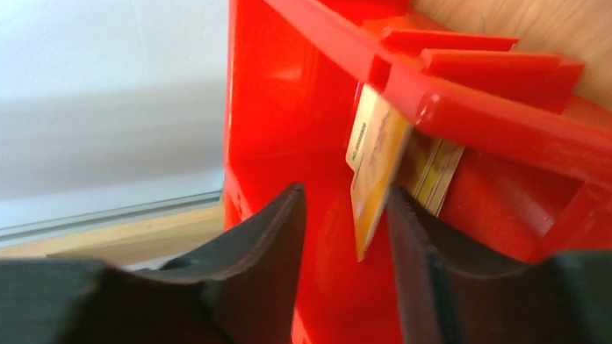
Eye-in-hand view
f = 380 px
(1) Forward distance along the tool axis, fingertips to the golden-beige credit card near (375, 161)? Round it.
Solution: 3 cm
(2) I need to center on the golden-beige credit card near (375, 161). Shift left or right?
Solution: Right
